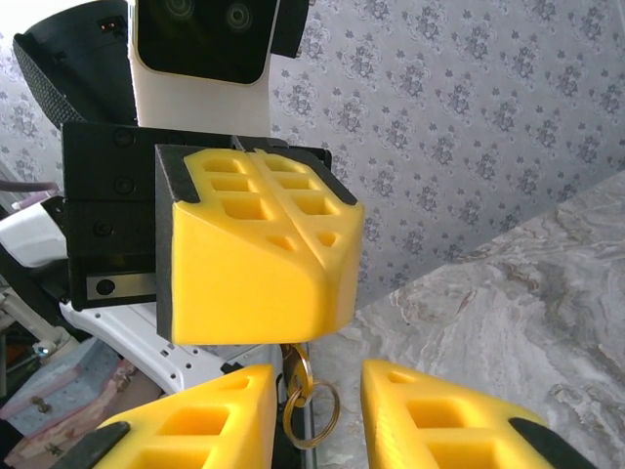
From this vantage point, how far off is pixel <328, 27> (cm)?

58.8

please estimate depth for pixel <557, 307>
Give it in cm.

46.1

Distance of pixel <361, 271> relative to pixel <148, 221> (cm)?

62.6

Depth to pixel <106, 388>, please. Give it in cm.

56.4

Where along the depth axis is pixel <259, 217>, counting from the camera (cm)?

9.4

